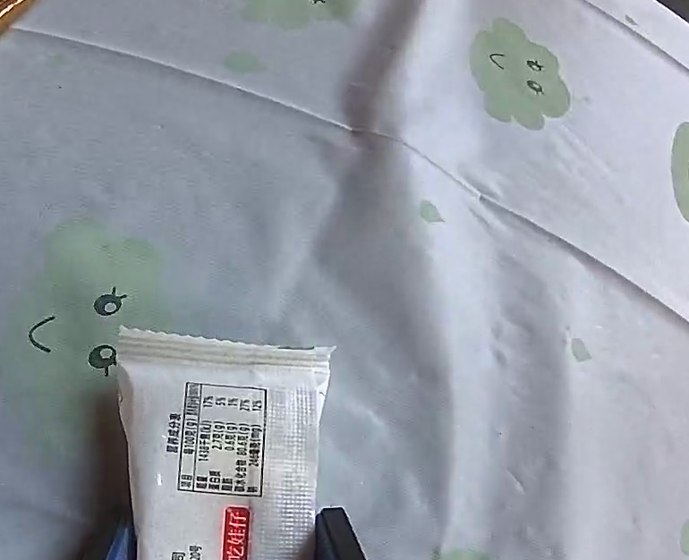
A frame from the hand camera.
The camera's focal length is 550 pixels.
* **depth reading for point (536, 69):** 21.0 cm.
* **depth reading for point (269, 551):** 10.2 cm.
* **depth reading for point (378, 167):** 16.6 cm.
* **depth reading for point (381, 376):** 13.8 cm.
